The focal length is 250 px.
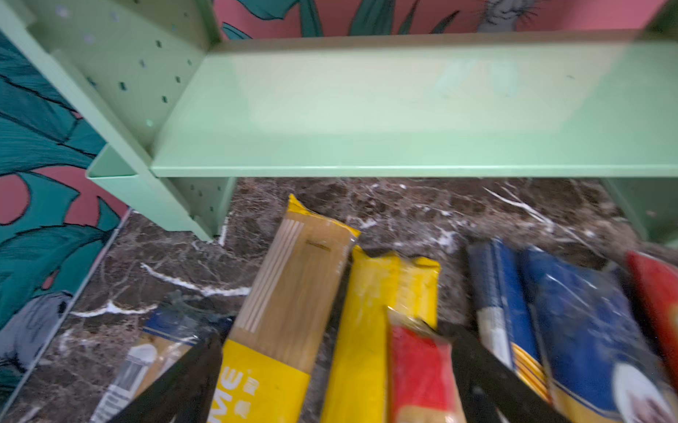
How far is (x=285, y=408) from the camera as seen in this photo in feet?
0.623

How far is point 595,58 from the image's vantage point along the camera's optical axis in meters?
0.241

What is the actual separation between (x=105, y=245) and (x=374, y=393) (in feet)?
1.307

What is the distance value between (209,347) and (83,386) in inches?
9.77

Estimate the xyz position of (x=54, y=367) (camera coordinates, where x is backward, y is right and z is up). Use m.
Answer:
(-0.228, -0.265, -0.136)

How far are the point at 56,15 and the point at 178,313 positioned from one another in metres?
0.210

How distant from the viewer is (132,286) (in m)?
0.267

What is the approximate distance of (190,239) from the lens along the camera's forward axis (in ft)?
0.969

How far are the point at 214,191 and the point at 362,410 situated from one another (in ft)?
0.861

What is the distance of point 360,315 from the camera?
0.220m

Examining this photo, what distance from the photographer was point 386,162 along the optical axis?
0.181m

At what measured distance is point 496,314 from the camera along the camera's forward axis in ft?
0.675

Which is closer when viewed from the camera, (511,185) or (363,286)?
(363,286)

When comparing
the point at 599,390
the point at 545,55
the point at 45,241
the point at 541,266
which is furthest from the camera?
the point at 45,241

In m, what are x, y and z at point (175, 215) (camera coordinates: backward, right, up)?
(-0.241, -0.162, -0.003)

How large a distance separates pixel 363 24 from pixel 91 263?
499 mm

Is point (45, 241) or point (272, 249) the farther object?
point (45, 241)

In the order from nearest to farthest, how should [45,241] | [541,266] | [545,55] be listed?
1. [541,266]
2. [545,55]
3. [45,241]

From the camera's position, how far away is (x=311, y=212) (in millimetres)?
279

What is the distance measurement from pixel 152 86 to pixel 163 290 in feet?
0.628

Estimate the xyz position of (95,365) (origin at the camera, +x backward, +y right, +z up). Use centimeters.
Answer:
(-22.8, -22.6, -13.5)

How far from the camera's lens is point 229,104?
0.222m

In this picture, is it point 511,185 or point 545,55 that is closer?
point 545,55
